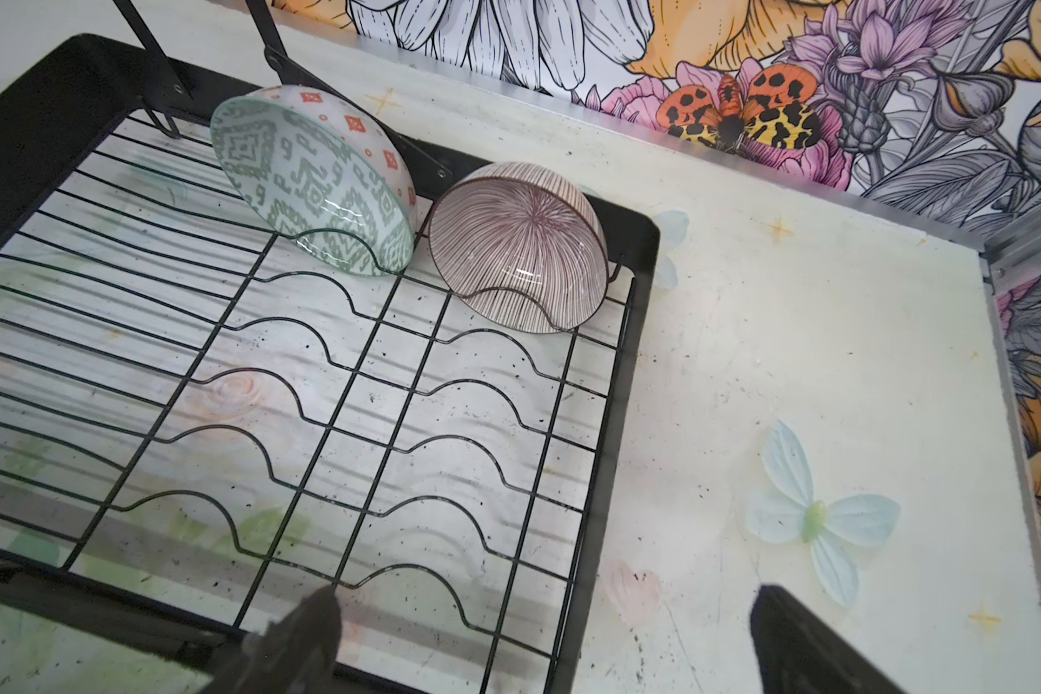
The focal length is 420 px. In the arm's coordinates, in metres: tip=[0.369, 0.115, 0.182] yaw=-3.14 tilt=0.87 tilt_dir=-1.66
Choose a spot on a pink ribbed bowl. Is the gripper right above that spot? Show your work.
Pink ribbed bowl: at (518, 247)
Going straight down, the gripper lands at: (514, 578)
Error right in the image: about -0.005 m
Error up in the image: about 0.202 m
Image right, in the arm's axes = (cos(yaw), sin(yaw)) = (cos(-3.14), sin(-3.14)) = (-1.000, -0.002)
Image up, in the arm's axes = (-sin(yaw), cos(yaw)) = (0.002, -1.000)
Move = error right * image right + error up * image up = -0.005 * (-1.000, -0.002) + 0.202 * (0.002, -1.000) = (0.005, -0.202) m
Target = tip + move = (0.369, 0.115) + (0.005, -0.202) = (0.374, -0.087) m
Length of the move = sqrt(0.005^2 + (-0.202)^2) = 0.202 m
Lined up (within 0.02 m)? 0.202 >= 0.02, so no
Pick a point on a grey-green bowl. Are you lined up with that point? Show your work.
Grey-green bowl: at (311, 181)
Going straight down, the gripper lands at: (514, 578)
Error right in the image: about -0.148 m
Error up in the image: about 0.234 m
Image right, in the arm's axes = (cos(yaw), sin(yaw)) = (cos(-3.14), sin(-3.14)) = (-1.000, -0.002)
Image up, in the arm's axes = (-sin(yaw), cos(yaw)) = (0.002, -1.000)
Move = error right * image right + error up * image up = -0.148 * (-1.000, -0.002) + 0.234 * (0.002, -1.000) = (0.148, -0.234) m
Target = tip + move = (0.369, 0.115) + (0.148, -0.234) = (0.517, -0.119) m
Length of the move = sqrt(0.148^2 + (-0.234)^2) = 0.277 m
Lined up (within 0.02 m)? 0.277 >= 0.02, so no
